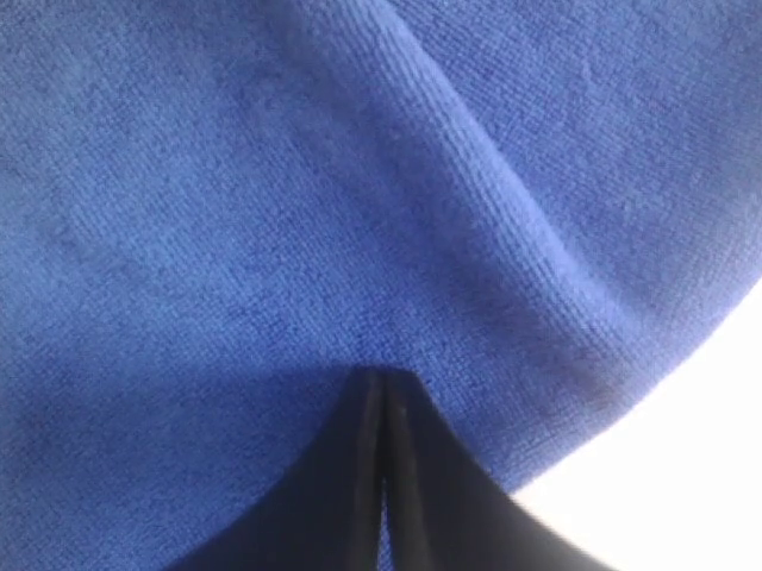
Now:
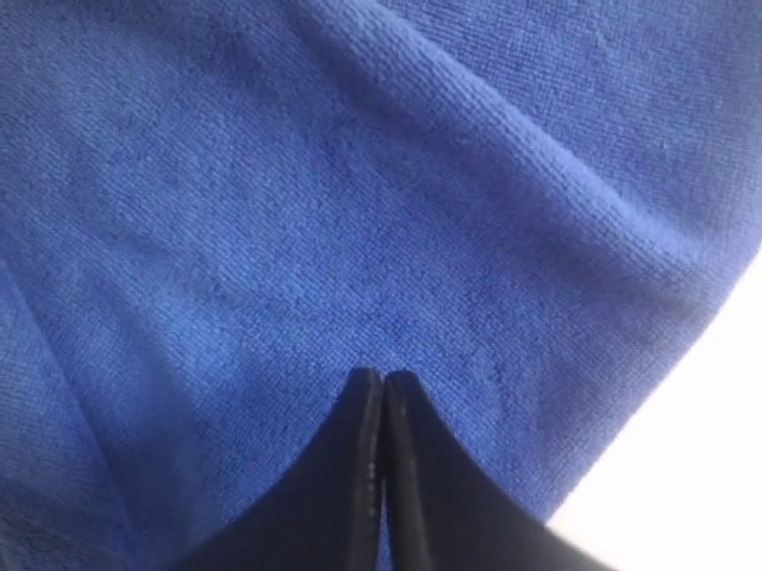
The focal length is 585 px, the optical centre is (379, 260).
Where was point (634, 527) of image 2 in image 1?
out of view
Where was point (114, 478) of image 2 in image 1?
out of view
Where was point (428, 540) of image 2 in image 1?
on the gripper
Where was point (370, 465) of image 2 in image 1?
on the gripper
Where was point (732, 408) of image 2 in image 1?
out of view
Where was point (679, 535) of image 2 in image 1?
out of view
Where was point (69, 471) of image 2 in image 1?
out of view
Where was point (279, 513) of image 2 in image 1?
on the gripper
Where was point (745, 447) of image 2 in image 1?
out of view
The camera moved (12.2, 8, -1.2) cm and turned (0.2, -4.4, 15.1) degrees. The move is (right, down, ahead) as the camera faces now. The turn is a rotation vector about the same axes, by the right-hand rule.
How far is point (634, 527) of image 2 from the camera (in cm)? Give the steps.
Match in image 1: out of view, so can't triangulate
Depth ≈ 16.1 cm
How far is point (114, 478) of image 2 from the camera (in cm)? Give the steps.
Match in image 1: out of view, so can't triangulate
Depth ≈ 15.3 cm
